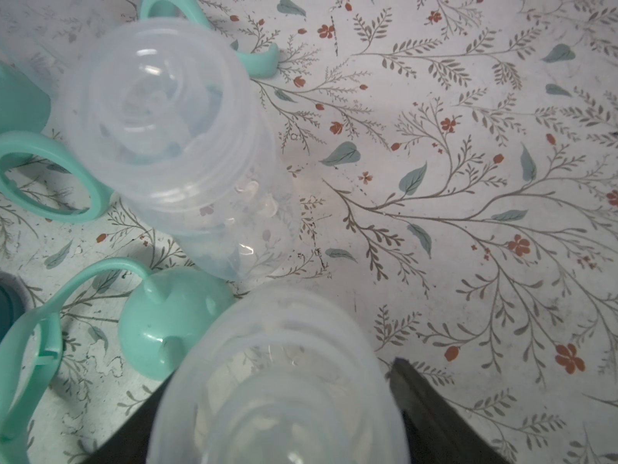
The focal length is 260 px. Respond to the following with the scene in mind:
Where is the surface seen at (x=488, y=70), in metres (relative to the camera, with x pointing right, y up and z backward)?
(0.166, 0.140, -0.247)

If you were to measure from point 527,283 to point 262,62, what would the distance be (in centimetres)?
26.3

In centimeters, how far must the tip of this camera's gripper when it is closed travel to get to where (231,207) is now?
6.2

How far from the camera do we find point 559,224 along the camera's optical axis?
21.4 centimetres

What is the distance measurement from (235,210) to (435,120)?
216 mm

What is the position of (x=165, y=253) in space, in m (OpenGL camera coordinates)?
(-0.113, -0.016, -0.198)

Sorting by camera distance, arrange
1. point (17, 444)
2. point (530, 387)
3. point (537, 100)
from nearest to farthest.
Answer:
point (17, 444) → point (530, 387) → point (537, 100)

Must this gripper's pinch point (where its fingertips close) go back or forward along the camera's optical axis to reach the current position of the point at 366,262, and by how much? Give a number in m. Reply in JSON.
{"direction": "forward", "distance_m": 0.106}

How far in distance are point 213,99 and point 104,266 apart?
0.563 ft

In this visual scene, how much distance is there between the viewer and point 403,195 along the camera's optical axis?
215 millimetres

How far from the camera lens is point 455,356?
18.9 centimetres

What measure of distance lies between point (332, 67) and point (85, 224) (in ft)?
0.823

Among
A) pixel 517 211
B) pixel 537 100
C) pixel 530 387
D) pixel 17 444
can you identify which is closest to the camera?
pixel 17 444

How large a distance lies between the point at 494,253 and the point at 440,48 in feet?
0.608

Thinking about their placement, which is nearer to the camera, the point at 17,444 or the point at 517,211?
the point at 17,444

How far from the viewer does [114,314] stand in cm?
18.7

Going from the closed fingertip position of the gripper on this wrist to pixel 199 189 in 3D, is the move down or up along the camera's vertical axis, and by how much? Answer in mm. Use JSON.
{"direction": "up", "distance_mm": 60}

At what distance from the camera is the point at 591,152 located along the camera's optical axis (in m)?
0.229

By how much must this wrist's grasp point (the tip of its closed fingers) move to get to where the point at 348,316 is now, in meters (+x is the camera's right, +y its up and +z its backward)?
(0.033, -0.009, -0.097)

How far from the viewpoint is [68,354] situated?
179 millimetres

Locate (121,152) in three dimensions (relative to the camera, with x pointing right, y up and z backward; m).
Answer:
(-0.048, 0.019, -0.064)

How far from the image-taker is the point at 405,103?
236mm

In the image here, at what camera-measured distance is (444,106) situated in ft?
0.775

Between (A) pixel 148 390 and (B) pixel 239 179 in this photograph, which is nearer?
(B) pixel 239 179

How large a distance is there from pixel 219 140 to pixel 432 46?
27.3 cm

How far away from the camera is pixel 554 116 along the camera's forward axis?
0.237 m

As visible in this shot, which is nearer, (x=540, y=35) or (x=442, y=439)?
(x=442, y=439)
